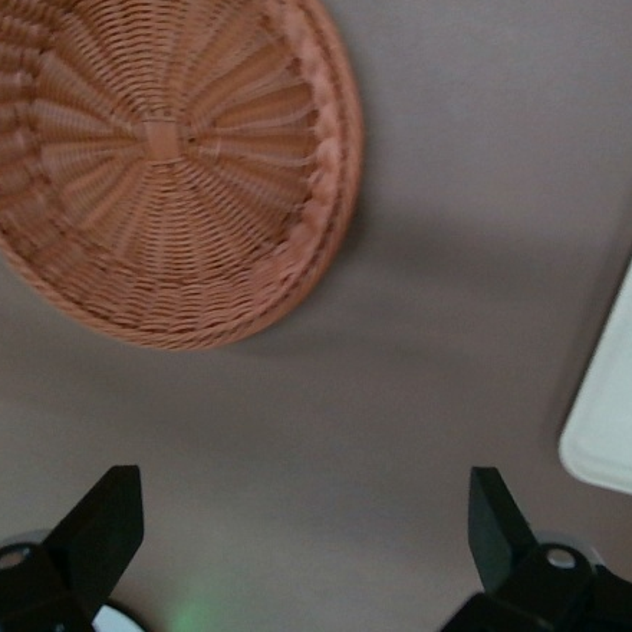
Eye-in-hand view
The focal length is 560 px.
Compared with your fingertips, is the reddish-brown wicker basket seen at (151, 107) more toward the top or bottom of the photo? top
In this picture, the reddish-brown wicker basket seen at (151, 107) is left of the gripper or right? left
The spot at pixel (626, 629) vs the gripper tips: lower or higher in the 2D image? lower
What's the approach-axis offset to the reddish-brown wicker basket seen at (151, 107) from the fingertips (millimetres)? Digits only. 258
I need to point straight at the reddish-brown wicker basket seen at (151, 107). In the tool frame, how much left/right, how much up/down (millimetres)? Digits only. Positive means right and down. -128, -145
